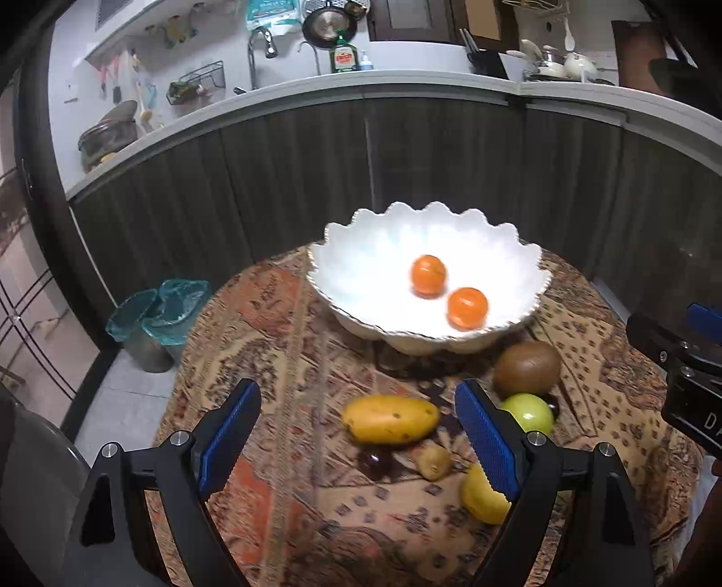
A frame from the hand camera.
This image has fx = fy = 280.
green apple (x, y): (530, 413)
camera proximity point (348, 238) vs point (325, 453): point (325, 453)
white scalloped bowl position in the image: (361, 271)
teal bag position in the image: (158, 316)
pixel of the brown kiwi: (527, 368)
